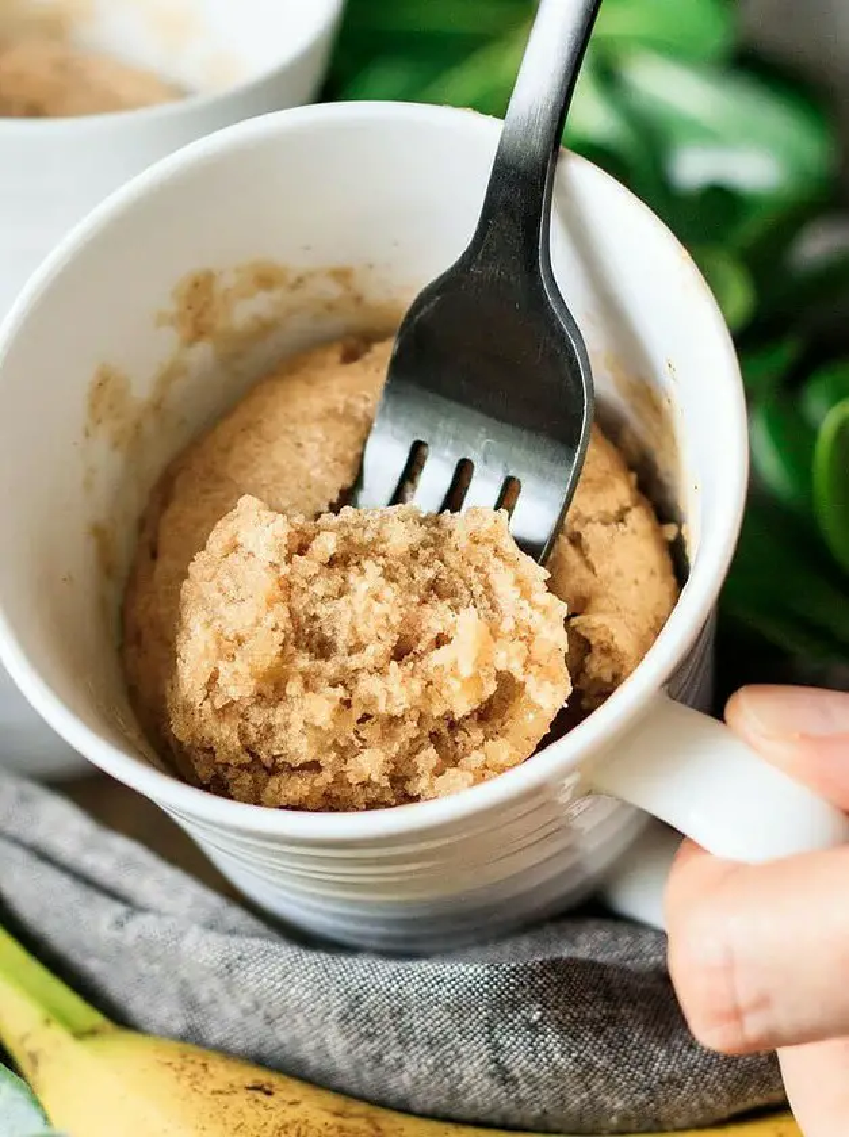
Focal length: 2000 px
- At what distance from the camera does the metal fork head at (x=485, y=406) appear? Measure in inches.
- 9.2 in
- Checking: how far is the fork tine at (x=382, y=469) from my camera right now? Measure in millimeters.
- 241 mm
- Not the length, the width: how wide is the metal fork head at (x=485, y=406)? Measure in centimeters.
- 2.4 cm
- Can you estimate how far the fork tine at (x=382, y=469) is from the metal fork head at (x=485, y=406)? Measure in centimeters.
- 1.6 cm
